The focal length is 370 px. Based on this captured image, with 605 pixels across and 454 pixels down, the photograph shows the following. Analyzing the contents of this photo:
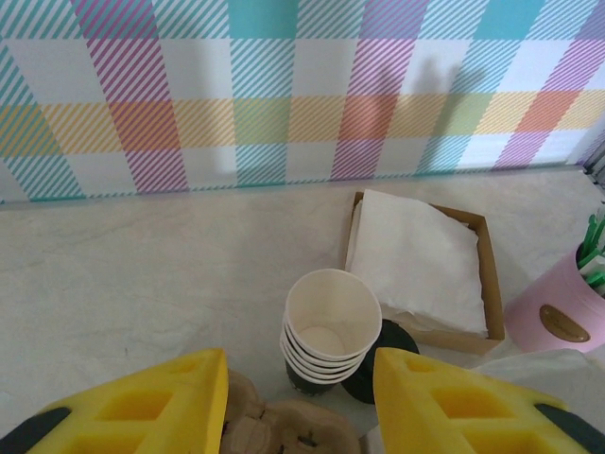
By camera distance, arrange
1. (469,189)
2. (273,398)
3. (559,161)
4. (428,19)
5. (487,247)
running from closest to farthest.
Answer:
(273,398) < (428,19) < (487,247) < (469,189) < (559,161)

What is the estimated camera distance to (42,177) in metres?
0.593

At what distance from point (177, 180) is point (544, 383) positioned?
1.901 feet

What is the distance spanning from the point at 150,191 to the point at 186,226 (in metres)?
0.115

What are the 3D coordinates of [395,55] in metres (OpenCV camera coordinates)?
(0.144, -0.253, 0.539)

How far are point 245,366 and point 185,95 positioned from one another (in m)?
0.383

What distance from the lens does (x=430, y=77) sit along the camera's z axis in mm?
579

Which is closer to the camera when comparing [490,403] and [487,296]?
[490,403]

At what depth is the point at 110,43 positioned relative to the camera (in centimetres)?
45.6

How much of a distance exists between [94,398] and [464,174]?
0.804 m

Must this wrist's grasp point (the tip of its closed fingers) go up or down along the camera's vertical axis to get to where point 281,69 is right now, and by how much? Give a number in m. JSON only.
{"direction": "up", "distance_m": 0.260}

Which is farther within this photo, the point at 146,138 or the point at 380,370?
the point at 146,138

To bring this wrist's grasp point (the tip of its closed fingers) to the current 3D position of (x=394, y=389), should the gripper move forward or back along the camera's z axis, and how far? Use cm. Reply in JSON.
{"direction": "back", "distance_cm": 1.7}

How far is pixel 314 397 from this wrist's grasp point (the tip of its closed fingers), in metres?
0.403

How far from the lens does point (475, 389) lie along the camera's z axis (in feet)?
0.228

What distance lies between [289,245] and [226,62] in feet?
0.925

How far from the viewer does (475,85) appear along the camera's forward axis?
1.987ft

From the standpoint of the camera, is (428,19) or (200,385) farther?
(428,19)

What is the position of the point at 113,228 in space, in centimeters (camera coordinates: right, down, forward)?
(-29.1, 0.0, 58.6)

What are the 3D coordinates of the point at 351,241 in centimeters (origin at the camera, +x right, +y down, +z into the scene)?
(8.3, 2.1, 57.4)

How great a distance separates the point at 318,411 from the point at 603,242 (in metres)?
0.370

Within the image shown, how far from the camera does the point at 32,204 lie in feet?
2.024

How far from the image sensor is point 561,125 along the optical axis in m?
0.716

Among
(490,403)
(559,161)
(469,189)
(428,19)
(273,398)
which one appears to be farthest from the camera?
(559,161)

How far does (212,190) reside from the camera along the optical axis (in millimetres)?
668

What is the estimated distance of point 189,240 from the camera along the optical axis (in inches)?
23.01

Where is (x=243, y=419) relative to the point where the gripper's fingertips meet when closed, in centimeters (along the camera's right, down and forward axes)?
(-5.5, 15.9, 28.2)
